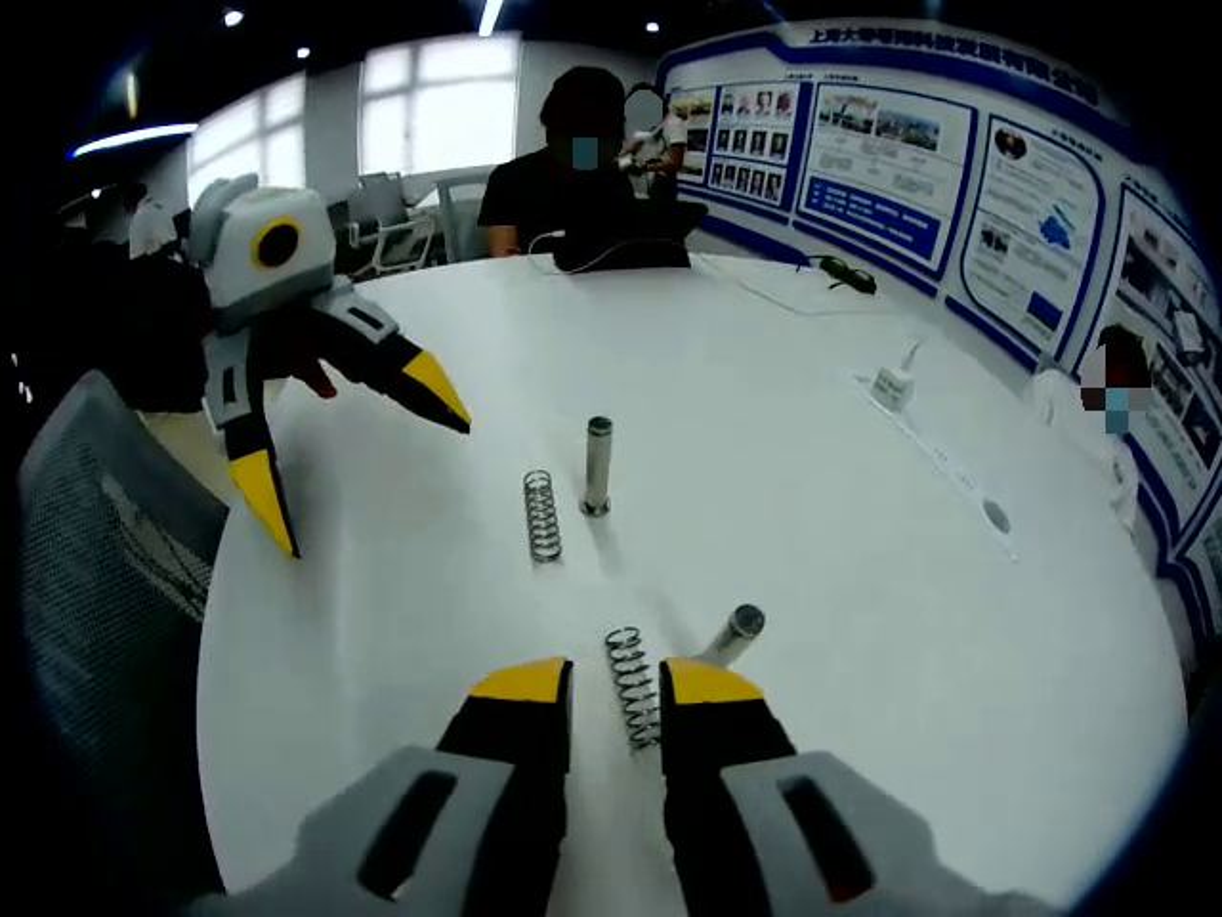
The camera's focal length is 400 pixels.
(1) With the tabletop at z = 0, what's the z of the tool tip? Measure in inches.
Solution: The tool tip's height over the tabletop is 1.5 in.
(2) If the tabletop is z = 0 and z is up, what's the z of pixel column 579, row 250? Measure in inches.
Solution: Measured up from the tabletop, pixel column 579, row 250 is at 1.2 in.
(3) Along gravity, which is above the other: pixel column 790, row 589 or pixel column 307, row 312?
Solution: The one that's higher is pixel column 307, row 312.
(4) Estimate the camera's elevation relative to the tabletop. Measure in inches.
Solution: The camera is 6.6 in above the tabletop.
